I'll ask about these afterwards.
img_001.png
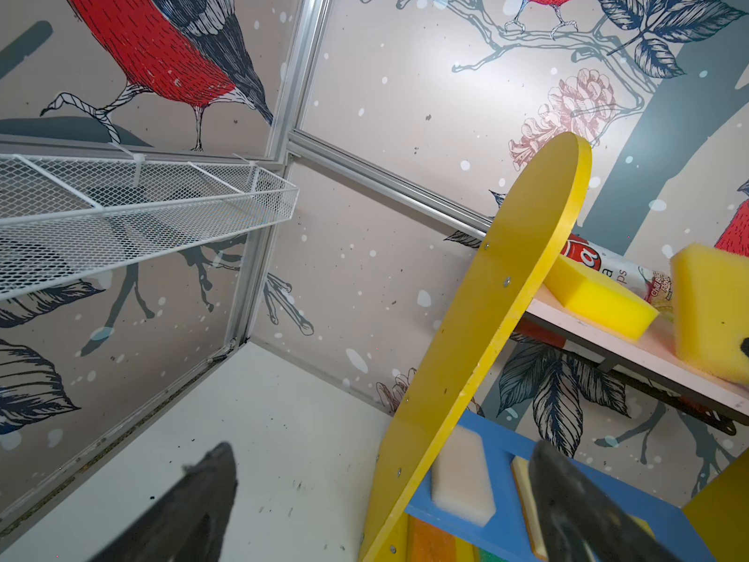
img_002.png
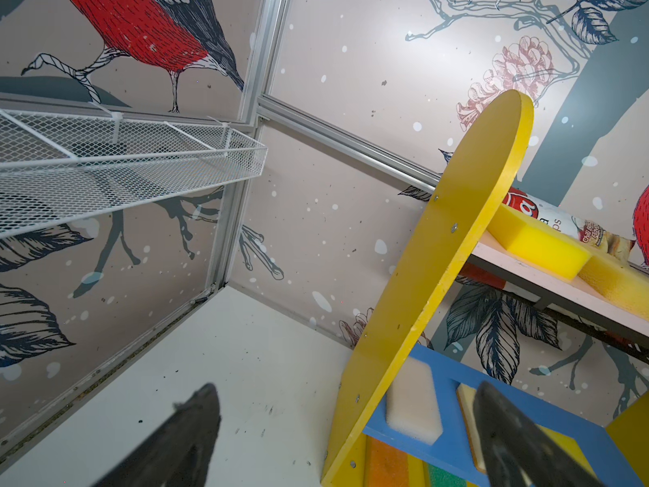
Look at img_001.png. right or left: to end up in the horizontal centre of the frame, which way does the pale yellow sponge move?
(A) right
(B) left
B
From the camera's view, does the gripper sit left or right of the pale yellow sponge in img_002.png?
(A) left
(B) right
A
